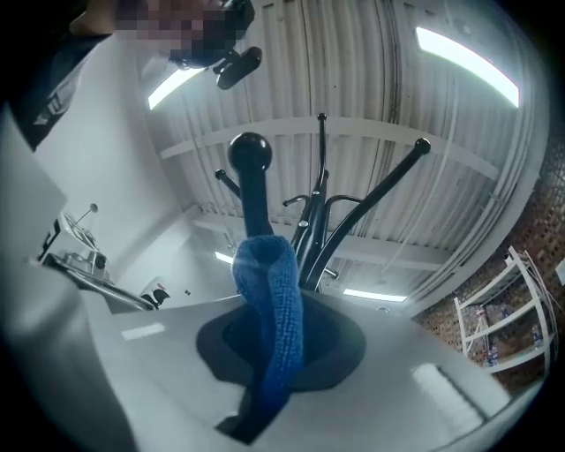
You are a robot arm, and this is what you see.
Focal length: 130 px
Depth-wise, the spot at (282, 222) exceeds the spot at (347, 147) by 3.4 feet.
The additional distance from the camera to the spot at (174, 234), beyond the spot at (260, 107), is 3.3 feet.
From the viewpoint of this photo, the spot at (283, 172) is 5.5 feet away.
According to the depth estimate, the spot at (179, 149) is 5.0 feet from the camera.
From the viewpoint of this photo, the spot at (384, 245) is 5.5 feet away.
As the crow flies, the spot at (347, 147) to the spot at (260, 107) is 3.5 feet.
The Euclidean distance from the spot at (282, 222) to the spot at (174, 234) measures 7.1 feet.
